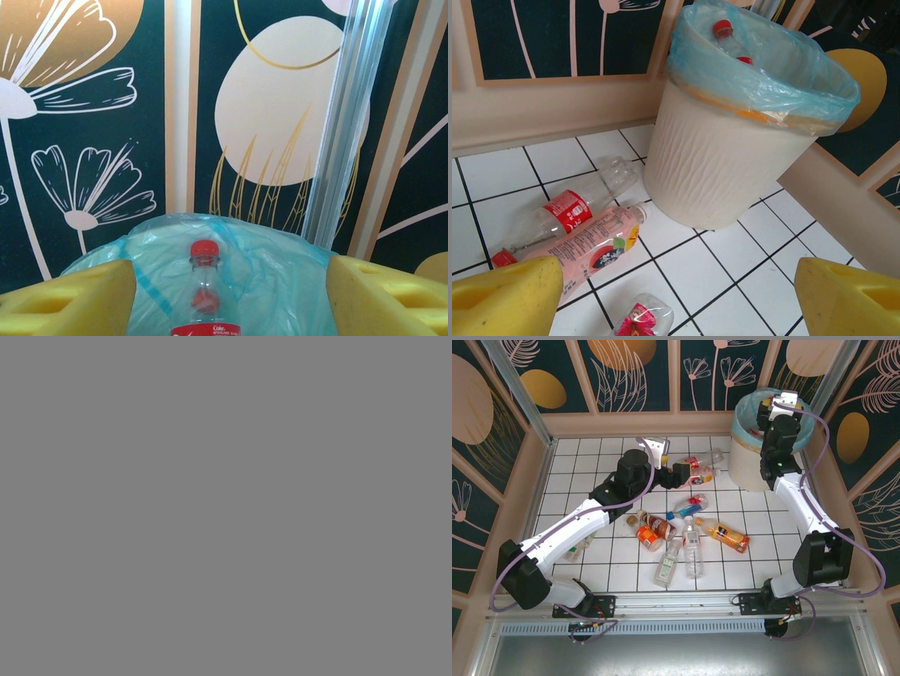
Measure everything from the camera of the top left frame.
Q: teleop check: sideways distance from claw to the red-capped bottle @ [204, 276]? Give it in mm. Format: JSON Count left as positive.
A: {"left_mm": 21}
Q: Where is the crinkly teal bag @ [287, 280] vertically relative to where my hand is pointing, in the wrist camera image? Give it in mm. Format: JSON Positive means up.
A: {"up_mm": -154}
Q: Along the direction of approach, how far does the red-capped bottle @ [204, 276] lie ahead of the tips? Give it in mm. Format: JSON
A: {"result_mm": 126}
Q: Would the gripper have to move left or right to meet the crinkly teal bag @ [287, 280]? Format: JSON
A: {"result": "right"}
